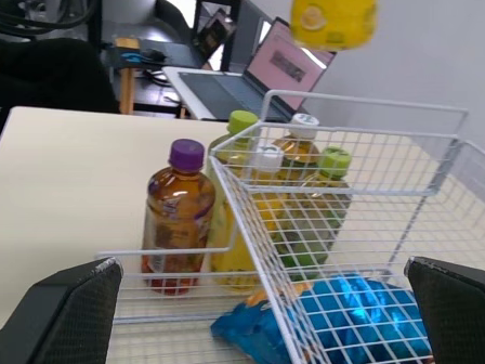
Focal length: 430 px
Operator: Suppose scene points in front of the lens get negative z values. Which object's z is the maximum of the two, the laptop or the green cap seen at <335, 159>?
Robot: the green cap
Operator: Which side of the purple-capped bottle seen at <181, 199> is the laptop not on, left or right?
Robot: left
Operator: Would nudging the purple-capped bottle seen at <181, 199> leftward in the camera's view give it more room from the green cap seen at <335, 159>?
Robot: yes
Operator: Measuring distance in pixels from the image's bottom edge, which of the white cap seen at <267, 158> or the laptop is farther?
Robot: the laptop
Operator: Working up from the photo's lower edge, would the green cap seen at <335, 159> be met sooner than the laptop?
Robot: yes
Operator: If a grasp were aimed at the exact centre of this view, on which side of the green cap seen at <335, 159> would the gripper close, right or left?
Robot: left
